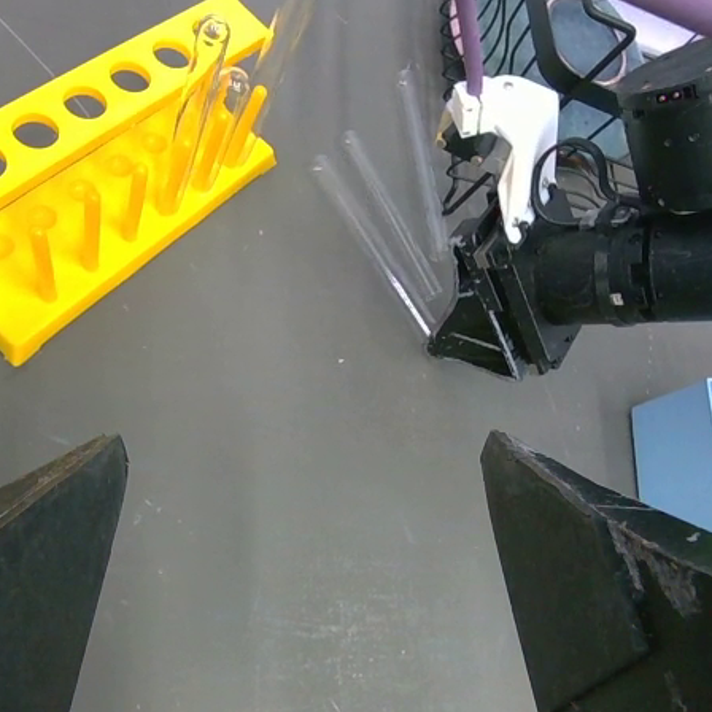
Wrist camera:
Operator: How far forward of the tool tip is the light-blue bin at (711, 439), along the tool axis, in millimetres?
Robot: 152 mm
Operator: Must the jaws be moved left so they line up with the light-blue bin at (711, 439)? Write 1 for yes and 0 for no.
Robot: 0
